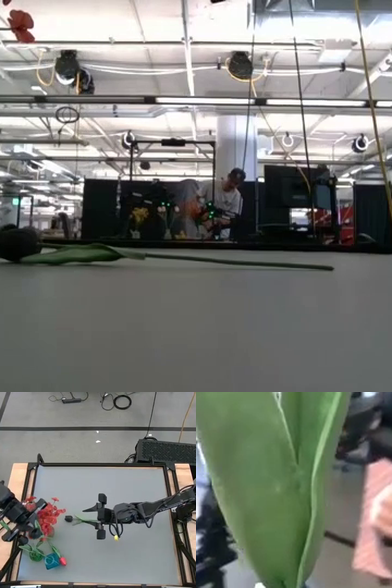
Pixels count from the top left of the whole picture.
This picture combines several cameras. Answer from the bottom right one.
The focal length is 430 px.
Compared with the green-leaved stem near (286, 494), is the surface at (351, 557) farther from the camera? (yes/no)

yes

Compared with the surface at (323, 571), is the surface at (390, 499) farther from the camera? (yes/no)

no

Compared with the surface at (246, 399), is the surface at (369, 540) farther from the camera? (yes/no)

yes

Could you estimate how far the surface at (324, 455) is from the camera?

approx. 102 mm

